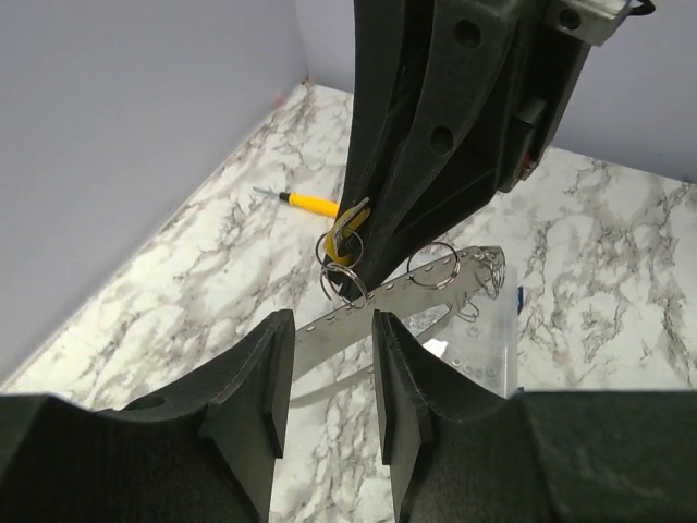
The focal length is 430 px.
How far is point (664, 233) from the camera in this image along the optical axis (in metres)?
0.557

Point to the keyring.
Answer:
(429,287)

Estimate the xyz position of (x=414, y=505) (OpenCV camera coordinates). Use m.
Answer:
(0.011, 0.042, 0.074)

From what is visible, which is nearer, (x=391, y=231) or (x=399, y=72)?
(x=399, y=72)

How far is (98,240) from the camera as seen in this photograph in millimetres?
564

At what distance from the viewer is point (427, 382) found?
0.272 ft

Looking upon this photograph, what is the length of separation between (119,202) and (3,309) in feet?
0.602

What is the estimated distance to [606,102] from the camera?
1.988 feet

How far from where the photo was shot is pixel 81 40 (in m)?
0.459

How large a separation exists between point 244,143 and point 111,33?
0.896 ft

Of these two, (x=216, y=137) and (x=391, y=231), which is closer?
(x=391, y=231)

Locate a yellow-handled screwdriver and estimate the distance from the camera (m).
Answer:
[307,204], 0.624 m

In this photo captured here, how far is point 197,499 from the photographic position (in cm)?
6.4

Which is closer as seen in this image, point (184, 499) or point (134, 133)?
point (184, 499)

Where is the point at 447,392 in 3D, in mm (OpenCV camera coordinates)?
(17, 23, 77)

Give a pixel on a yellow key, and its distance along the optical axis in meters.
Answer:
(351,221), 0.160 meters

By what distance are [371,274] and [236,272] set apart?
1.439 ft

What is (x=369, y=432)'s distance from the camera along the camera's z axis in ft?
1.474

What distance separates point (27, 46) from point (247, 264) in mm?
326

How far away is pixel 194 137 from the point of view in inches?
25.49
